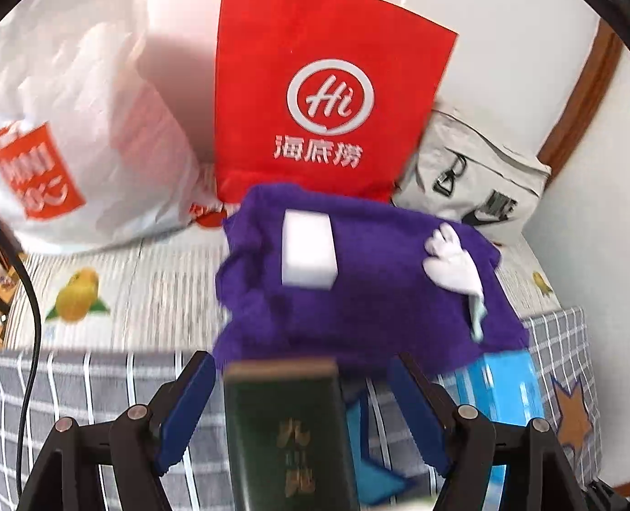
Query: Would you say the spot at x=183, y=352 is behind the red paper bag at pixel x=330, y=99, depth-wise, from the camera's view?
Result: No
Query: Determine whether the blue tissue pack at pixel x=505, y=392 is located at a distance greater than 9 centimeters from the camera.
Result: Yes
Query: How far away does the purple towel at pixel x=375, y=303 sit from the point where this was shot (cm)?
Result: It's roughly 28.7 centimeters from the lens.
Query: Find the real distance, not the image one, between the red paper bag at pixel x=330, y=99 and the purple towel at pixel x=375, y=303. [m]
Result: I get 0.214 meters.
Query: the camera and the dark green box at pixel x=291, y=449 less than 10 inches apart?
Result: Yes
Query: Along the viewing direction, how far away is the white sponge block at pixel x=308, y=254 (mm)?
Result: Depth: 269 millimeters.
